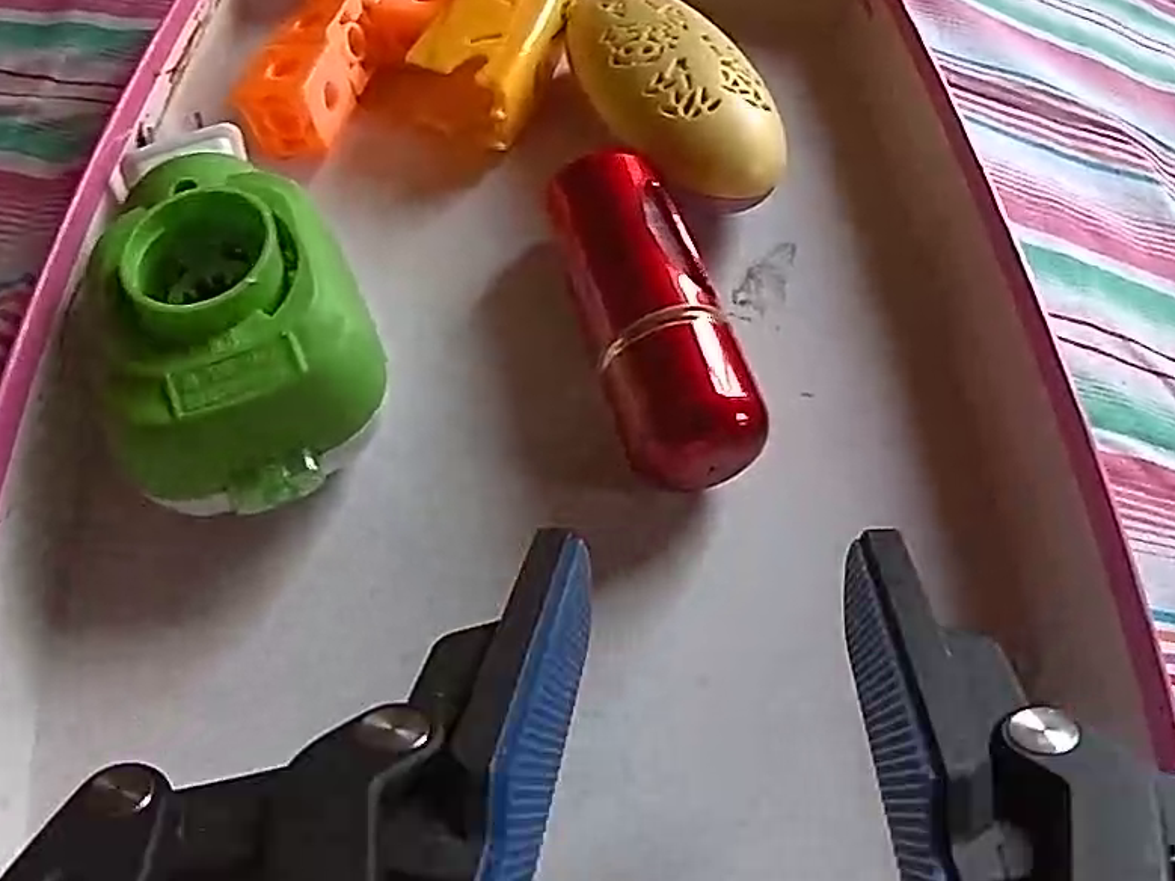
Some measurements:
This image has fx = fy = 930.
1. If a scanner read the photo column by column starting from the right, which would it reach first: the green plug toy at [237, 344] or the glossy red metal cylinder at [690, 412]? Format: JSON
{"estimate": "the glossy red metal cylinder"}
2. Suppose a toy car drives from the green plug toy straight to the photo's left side. Does it have to cross the middle of the photo? Format: JSON
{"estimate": "no"}
